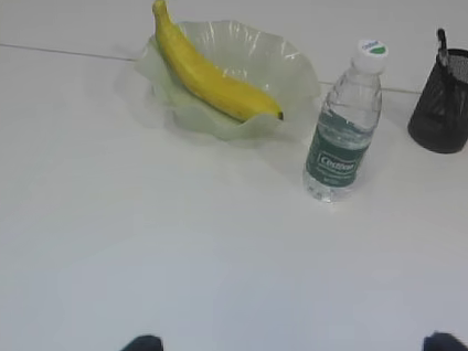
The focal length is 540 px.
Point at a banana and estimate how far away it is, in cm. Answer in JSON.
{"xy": [241, 99], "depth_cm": 63.9}
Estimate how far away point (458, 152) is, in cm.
71.4
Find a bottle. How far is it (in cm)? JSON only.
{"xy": [348, 118], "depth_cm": 53.0}
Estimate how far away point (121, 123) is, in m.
0.63
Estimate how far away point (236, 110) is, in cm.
64.5
